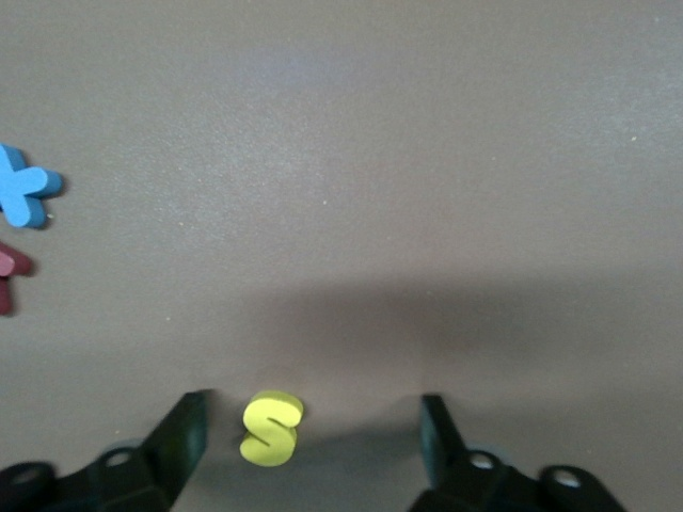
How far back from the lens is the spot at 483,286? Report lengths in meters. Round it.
~0.15 meters

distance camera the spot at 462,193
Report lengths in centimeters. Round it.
~15 centimeters

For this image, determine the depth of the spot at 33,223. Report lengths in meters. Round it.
~0.15 meters

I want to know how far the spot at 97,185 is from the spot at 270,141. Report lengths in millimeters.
~66 millimeters

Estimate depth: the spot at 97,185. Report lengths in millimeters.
~151 millimeters

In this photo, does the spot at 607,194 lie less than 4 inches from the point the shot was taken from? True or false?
False

